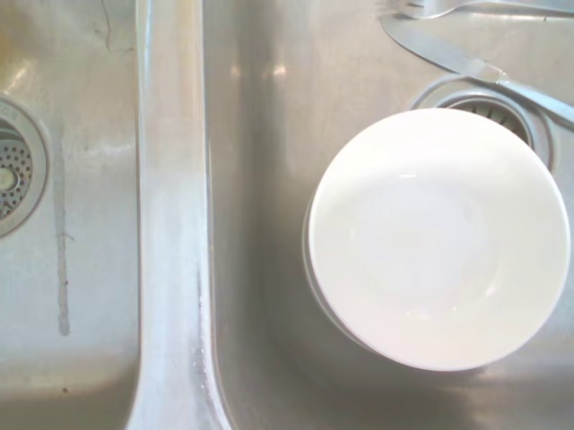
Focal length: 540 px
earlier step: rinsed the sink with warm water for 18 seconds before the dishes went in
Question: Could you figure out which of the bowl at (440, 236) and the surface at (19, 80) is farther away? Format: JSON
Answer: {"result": "surface at (19, 80)"}

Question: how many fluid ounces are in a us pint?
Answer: 16 fluid ounces

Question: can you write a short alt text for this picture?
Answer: white dishes and some metal cutlery sitting in a double stainless steel sink.

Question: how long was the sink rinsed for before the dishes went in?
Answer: it was rinsed for 18 seconds.

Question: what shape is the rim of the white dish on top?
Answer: the rim is round.

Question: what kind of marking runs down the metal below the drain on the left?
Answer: a dark streaky stain

